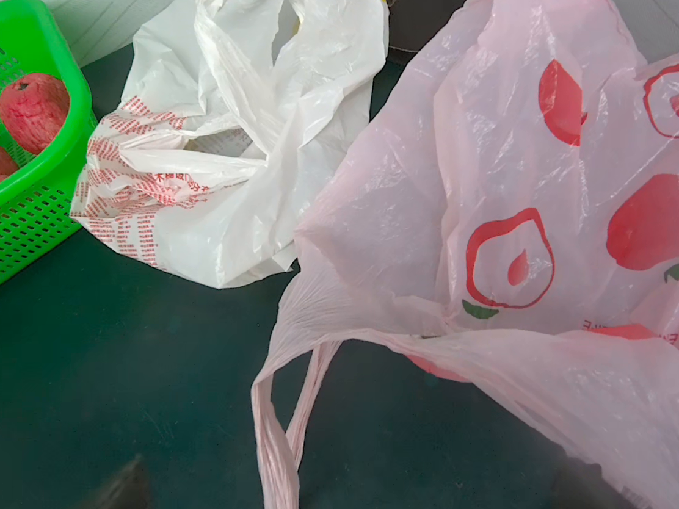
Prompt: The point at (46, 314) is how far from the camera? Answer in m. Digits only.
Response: 0.364

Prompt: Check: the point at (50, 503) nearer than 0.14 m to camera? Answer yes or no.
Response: no

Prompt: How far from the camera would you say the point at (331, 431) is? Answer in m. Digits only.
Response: 0.278

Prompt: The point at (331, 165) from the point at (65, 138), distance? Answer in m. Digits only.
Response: 0.220

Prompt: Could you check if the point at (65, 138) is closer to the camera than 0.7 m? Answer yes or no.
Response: yes

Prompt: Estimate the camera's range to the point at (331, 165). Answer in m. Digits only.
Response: 0.299

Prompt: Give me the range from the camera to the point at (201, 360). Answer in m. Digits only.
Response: 0.318

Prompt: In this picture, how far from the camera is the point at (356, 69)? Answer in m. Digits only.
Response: 0.294

